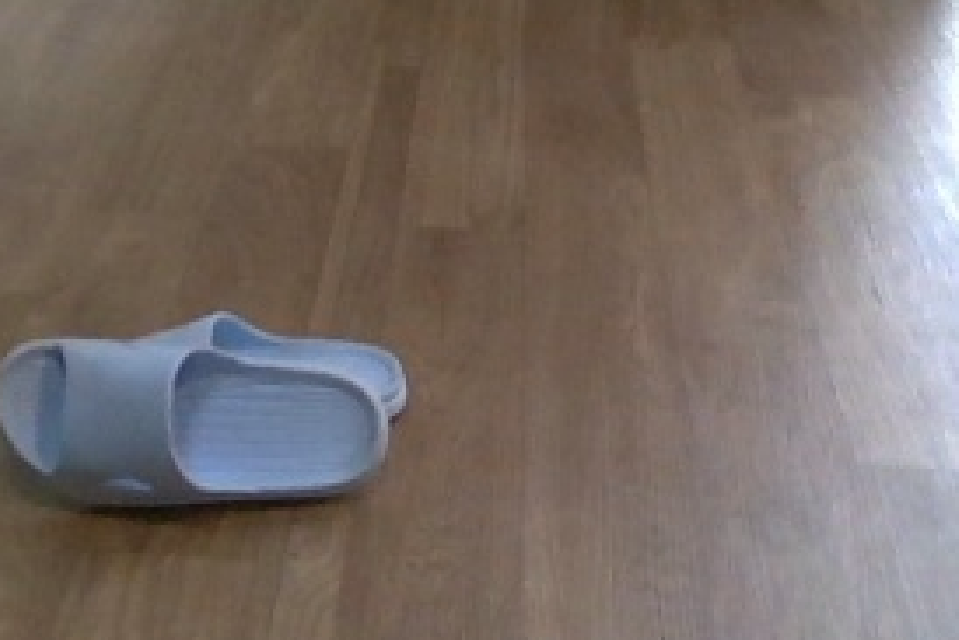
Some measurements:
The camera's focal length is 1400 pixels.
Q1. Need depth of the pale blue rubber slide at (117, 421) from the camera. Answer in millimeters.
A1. About 800 mm from the camera.

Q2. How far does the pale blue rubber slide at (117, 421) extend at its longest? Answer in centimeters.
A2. Best guess, 23 cm.

